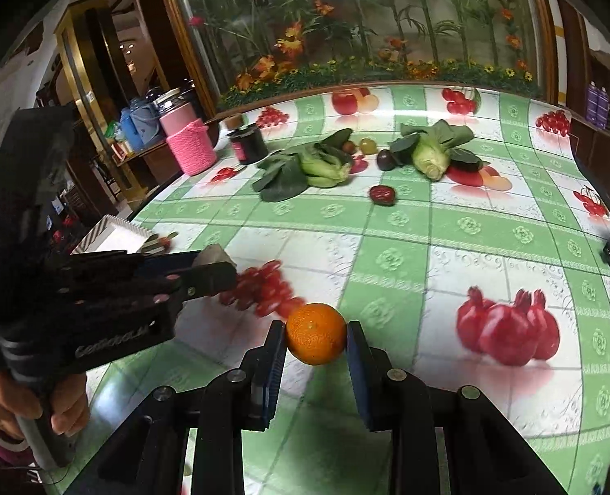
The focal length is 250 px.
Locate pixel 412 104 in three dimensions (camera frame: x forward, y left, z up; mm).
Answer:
(354, -181, 250)

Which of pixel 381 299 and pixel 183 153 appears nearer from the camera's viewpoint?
pixel 381 299

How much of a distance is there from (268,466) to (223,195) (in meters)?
0.330

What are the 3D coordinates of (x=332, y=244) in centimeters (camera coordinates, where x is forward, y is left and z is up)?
(21.5, -2.4, 0.3)

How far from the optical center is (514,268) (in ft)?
0.481

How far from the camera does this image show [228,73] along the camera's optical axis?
1.114 metres

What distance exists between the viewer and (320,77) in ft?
3.290

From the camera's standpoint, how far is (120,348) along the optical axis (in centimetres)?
6.7

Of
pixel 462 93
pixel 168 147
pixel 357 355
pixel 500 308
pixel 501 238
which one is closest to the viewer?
pixel 357 355

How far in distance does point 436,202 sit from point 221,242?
227 millimetres

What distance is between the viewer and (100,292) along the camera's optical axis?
0.265ft

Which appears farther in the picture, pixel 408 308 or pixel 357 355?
pixel 408 308

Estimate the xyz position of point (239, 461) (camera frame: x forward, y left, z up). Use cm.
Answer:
(4.5, 1.8, -5.4)

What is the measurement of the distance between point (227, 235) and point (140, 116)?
59.71 inches

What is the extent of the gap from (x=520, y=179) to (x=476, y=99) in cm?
17.5

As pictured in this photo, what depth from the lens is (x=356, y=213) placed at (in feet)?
0.777

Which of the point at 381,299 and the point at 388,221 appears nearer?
the point at 381,299

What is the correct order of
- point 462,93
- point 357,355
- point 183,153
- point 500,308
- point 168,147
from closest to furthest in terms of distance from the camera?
point 357,355 < point 500,308 < point 462,93 < point 183,153 < point 168,147

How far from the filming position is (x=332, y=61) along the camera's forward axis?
94.8cm

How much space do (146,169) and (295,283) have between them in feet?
7.158

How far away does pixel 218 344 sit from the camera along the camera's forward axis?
0.556 feet

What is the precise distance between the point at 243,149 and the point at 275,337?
14.43 inches

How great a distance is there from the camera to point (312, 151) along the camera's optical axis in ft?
1.014
